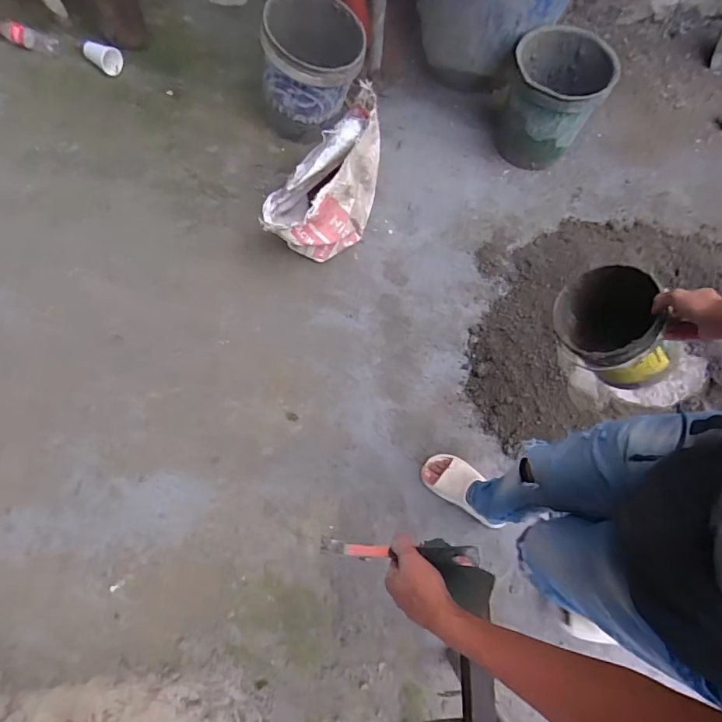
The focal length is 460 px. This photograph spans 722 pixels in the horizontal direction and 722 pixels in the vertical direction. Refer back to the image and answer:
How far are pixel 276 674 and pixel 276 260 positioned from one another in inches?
43.93

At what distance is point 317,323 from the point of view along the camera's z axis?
1.40 metres

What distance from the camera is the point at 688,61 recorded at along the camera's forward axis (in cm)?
159.2

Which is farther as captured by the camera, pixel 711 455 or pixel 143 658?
pixel 143 658

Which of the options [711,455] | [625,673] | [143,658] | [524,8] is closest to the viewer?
[625,673]

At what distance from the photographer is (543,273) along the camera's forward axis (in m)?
1.40

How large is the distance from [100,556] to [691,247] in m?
1.88

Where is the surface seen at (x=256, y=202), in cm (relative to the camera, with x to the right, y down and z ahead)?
(-32.6, -49.4, 143.4)

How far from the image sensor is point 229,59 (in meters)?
1.59

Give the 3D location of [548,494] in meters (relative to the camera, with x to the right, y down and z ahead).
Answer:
(0.329, 0.234, 0.808)

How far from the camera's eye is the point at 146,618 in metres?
1.07

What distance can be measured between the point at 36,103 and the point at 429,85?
1255 millimetres

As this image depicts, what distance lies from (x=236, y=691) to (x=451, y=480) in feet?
2.40

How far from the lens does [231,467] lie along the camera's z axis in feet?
4.01

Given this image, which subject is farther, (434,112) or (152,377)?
(434,112)

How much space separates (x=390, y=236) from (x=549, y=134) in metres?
0.56

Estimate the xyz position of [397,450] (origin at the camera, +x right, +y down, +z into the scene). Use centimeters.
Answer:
(10.4, 25.8, 132.3)

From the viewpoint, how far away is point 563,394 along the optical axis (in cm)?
125.6

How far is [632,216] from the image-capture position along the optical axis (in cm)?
148.0

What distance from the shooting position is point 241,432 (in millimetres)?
1250

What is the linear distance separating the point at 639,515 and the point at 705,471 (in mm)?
85

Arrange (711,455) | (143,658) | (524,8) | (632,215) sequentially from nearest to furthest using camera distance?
(711,455)
(143,658)
(524,8)
(632,215)
